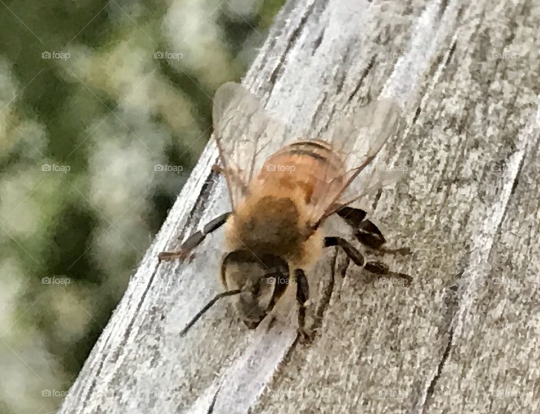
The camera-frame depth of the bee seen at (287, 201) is 46 mm.
